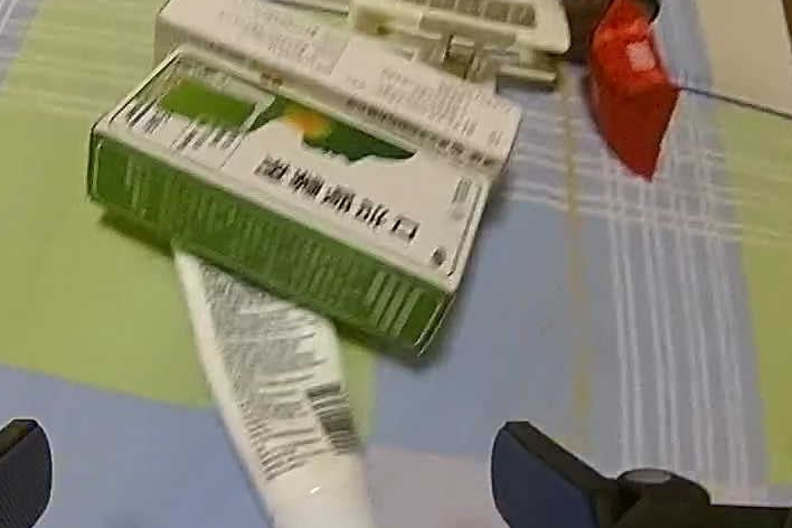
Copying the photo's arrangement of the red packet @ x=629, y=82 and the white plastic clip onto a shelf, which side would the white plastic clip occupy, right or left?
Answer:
left
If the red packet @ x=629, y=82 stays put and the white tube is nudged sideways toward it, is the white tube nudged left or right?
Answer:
right
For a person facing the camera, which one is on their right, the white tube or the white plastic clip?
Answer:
the white tube
